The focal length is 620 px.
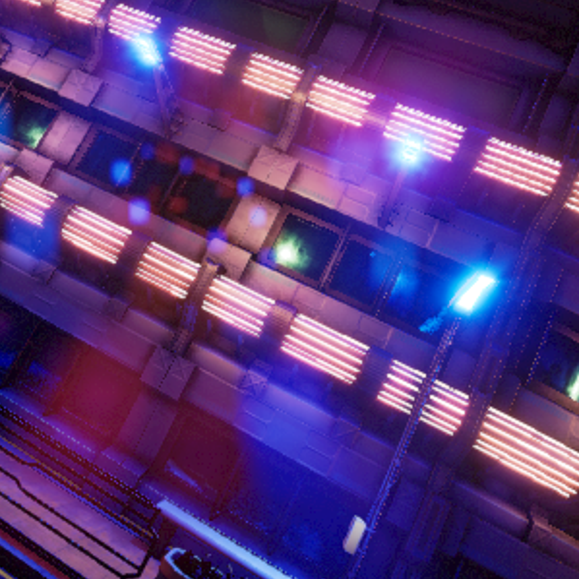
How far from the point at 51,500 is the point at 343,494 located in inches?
206

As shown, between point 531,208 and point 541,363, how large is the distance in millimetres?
2990

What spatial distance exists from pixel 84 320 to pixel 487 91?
33.1ft

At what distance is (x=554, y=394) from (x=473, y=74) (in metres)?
6.87

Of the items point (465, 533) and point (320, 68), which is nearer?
point (465, 533)

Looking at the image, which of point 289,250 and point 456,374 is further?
point 289,250

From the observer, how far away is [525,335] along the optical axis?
12.7m

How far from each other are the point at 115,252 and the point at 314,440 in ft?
16.9

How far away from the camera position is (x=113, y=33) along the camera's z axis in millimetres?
13231

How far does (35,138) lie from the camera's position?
14.2m

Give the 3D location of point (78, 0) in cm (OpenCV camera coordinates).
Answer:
(-492, -674, 1313)

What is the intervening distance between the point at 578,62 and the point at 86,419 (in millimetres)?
12546

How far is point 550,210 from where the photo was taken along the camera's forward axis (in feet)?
40.2

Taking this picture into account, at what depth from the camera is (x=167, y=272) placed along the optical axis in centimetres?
1186

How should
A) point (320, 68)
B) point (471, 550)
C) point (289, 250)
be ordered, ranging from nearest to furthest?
point (471, 550)
point (320, 68)
point (289, 250)

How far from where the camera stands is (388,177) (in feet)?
43.1

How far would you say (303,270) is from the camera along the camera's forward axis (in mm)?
13401

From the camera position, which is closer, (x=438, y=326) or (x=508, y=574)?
(x=508, y=574)

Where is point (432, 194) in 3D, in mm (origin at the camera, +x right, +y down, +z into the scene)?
(2843, -2026, 13057)

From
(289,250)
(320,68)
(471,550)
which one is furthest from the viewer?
(289,250)

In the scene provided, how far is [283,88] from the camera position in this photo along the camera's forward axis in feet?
41.3

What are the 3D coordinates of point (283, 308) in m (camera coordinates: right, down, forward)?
(-0.17, 0.28, 11.62)

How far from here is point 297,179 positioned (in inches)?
513
